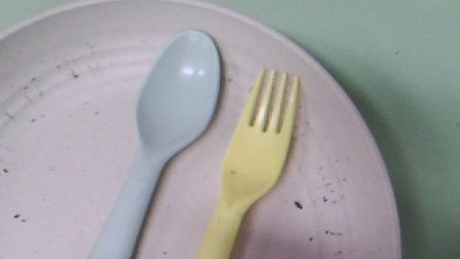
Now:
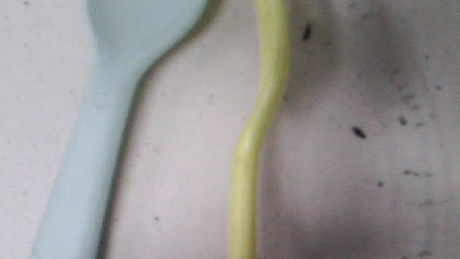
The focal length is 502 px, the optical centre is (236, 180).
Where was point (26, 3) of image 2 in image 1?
[96, 113]
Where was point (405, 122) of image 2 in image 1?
[326, 200]
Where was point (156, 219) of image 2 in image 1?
[165, 253]
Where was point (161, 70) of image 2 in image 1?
[177, 158]
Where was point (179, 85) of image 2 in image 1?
[187, 168]
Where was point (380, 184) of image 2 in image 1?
[310, 239]
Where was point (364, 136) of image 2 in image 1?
[301, 207]
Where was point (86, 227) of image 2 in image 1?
[119, 255]
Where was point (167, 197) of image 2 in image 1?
[173, 239]
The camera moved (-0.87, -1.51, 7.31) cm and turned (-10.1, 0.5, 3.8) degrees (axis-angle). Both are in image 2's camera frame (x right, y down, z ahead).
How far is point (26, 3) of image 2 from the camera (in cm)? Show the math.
Same point in image 1: (96, 113)
Lens distortion: small
With the camera's turn undone = (96, 113) rotated by (10.1, -0.5, -3.8) degrees = (78, 30)
Shift in x = 78 - 26 = 52 px
Pixels from centre = 78 - 236 = -158 px
Depth = (focal length · move right - pixels from centre · move ahead) / shift = (502 · (-0.87) - (-158) · 7.31) / 52 = (-436.74 - (-1154.98)) / 52 = 718.24 / 52 = 13.8 cm
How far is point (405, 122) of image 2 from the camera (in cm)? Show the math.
Same point in image 1: (326, 200)
Lens distortion: small
With the camera's turn undone = (326, 200) rotated by (10.1, -0.5, -3.8) degrees = (320, 105)
Shift in x = 320 - 405 = -85 px
Pixels from centre = 320 - 236 = 84 px
Depth = (focal length · move right - pixels from centre · move ahead) / shift = (502 · (-0.87) - 84 · 7.31) / (-85) = (-436.74 - 614.04) / (-85) = -1050.78 / (-85) = 12.4 cm
